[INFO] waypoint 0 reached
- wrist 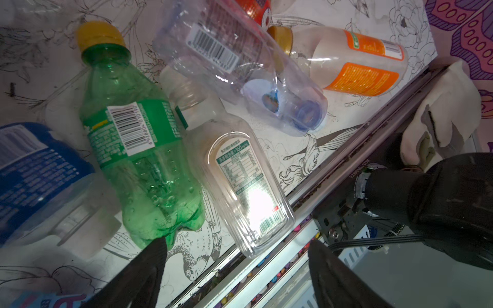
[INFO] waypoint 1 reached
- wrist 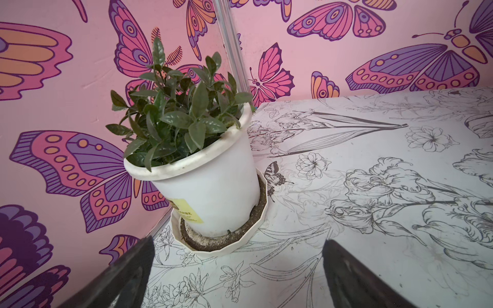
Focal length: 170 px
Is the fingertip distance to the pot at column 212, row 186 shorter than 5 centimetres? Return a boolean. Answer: False
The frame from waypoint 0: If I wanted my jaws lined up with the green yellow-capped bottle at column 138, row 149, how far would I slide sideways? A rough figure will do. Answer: Left 7 centimetres
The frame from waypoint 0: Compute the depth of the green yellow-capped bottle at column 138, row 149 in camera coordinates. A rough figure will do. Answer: 12 centimetres
